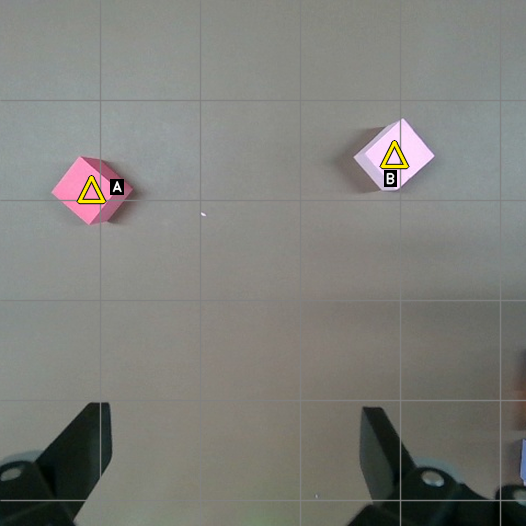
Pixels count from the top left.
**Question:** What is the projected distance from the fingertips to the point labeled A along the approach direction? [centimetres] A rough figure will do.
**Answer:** 37cm

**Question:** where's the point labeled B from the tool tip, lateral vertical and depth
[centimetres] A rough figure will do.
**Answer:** Right by 17cm / up by 17cm / forward by 35cm

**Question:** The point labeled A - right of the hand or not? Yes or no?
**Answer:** No

